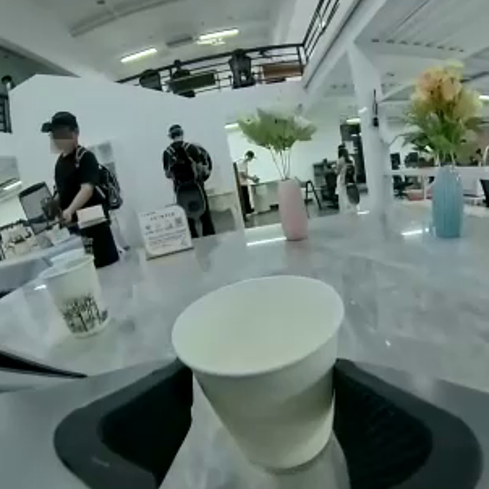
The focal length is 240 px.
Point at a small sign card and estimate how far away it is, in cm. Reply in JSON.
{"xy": [164, 229], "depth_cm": 58.5}
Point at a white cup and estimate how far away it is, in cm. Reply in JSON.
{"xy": [267, 369], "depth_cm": 6.4}
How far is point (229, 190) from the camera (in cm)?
356.2
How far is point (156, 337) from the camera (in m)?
0.246
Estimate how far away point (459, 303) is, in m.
0.203
